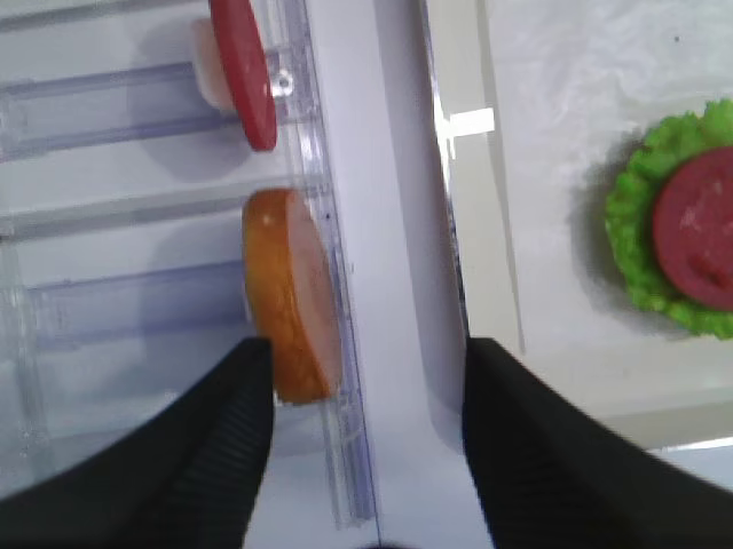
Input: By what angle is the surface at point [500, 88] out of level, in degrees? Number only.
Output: 0
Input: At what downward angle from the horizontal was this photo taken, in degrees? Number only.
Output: 83
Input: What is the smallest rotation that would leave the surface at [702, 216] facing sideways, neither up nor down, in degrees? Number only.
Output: 90
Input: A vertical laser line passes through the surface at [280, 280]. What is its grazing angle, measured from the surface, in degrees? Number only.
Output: 79
